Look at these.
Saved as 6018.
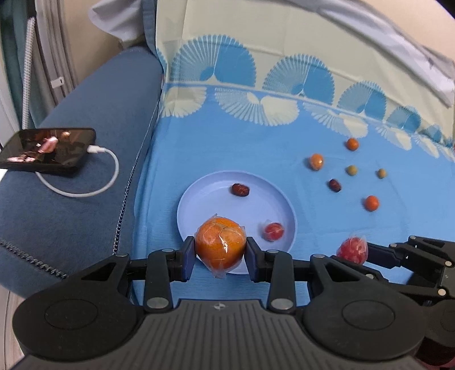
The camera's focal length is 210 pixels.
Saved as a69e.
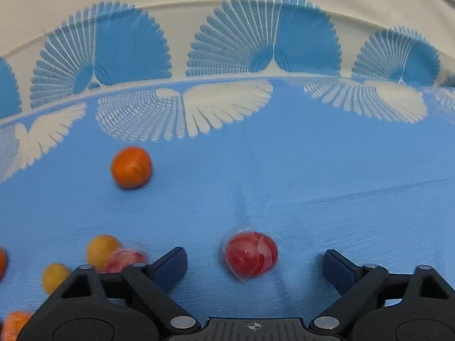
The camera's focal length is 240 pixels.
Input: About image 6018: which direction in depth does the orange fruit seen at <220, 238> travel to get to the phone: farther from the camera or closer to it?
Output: Farther
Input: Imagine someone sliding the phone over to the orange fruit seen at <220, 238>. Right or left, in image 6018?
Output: Right
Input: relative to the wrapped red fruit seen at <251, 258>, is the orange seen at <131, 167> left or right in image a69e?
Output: Left
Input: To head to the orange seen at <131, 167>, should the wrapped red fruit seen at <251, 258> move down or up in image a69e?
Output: Up
